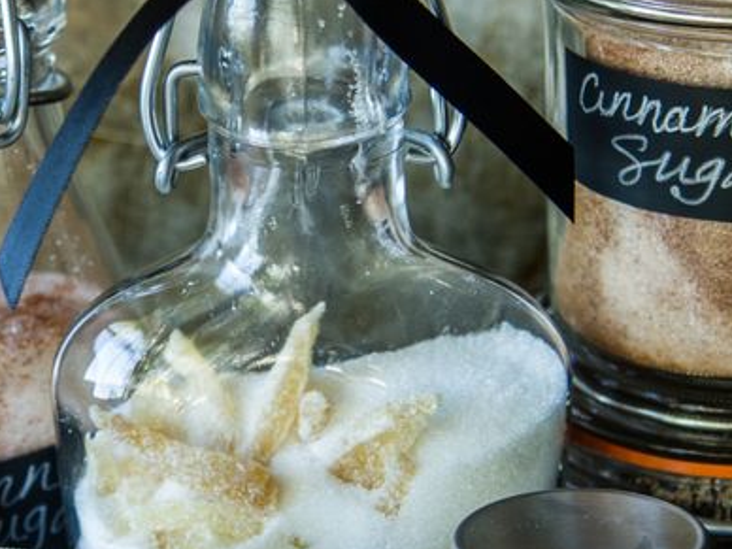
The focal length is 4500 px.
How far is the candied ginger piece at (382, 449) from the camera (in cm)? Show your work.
Opposite edges: (429, 396), (361, 492)
True size ≈ 2.7 cm
Size in the image = √((429 - 361)² + (492 - 396)²) = 118 px
Distance from the camera = focal length × true size / size in the image = 4500 × 2.7 / 118 = 103.0 cm
